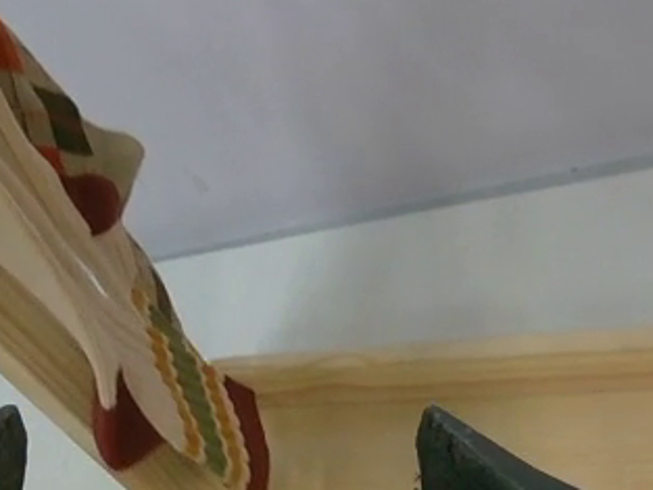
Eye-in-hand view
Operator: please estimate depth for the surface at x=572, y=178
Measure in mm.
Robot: 673 millimetres.
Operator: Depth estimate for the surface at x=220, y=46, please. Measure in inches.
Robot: It's about 24.2 inches away.
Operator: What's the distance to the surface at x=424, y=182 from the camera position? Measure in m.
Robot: I'd say 0.705 metres.
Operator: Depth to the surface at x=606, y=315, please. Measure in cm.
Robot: Looks like 57.2 centimetres.
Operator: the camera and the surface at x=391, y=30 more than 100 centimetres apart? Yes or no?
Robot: no
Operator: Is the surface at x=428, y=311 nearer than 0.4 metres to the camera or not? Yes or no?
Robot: no
